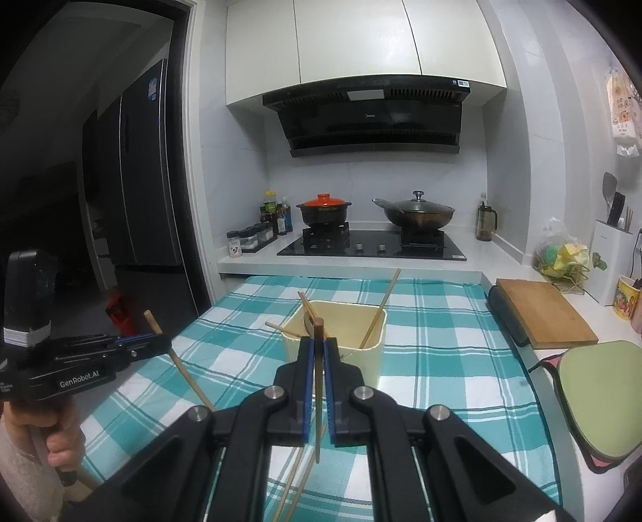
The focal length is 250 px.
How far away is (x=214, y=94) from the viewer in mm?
796

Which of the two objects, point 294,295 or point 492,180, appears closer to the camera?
point 294,295

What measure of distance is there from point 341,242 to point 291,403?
1000mm

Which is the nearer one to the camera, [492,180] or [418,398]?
[418,398]

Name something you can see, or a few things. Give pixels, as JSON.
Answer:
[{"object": "darker chopstick", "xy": [318, 386]}]

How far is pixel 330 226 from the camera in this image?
107.6cm

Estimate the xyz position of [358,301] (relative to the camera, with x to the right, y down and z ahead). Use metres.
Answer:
(0.120, 0.069, 0.702)

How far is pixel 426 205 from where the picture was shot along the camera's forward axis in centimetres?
88.9

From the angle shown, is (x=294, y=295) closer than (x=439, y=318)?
No

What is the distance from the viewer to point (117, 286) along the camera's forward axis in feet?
5.10

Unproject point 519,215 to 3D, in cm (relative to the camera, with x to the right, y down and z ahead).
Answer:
(79.4, -24.6, 69.9)

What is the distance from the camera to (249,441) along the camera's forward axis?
0.06m

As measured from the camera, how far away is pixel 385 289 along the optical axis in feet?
2.46

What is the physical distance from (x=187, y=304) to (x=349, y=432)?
3.855 feet

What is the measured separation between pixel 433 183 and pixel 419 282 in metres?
0.67

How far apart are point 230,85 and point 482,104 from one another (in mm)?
1252

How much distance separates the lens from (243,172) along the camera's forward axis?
1108mm

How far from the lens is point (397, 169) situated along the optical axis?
1.15 m
